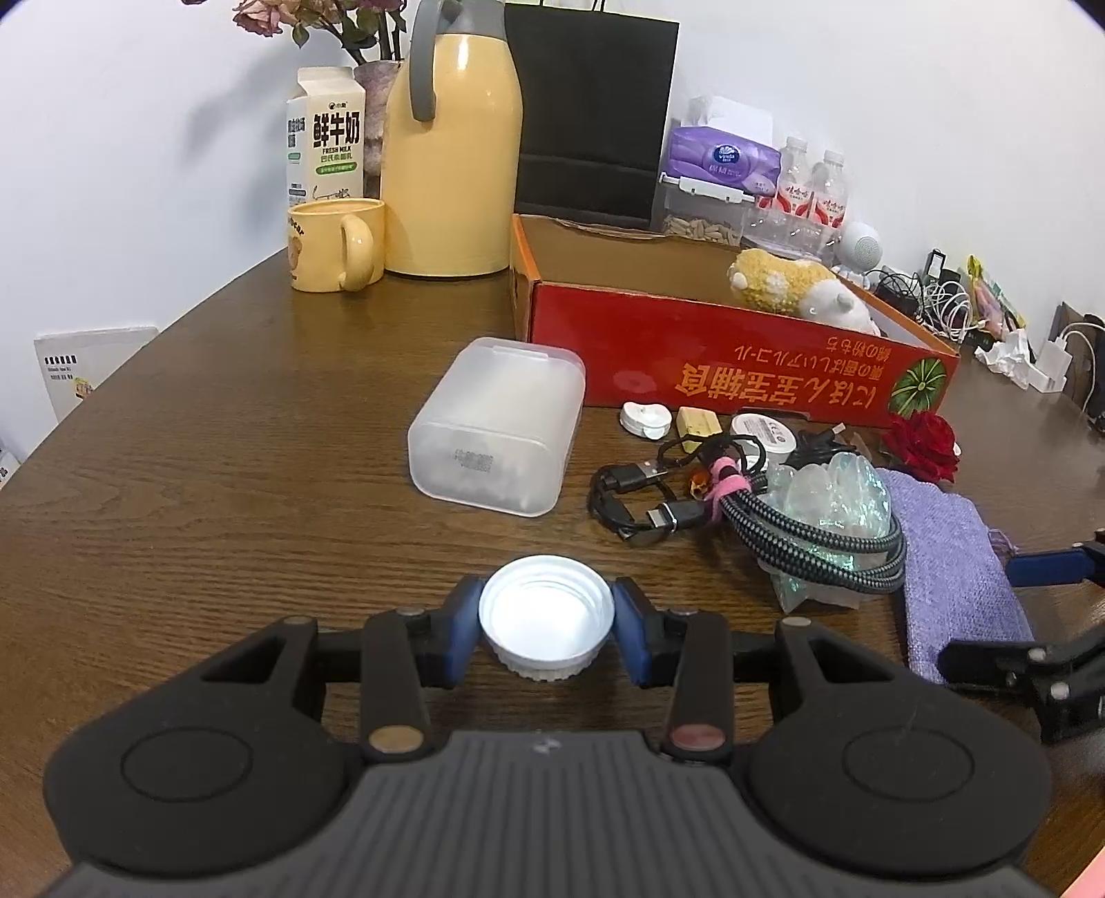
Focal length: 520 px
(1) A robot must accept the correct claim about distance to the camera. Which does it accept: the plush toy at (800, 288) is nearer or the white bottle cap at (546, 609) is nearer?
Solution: the white bottle cap is nearer
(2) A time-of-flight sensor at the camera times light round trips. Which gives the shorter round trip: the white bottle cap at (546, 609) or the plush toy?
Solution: the white bottle cap
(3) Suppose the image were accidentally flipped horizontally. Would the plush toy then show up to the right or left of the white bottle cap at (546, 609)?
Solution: left
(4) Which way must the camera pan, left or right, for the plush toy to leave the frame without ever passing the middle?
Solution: left
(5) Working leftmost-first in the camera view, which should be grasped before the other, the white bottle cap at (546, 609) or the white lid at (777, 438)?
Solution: the white bottle cap
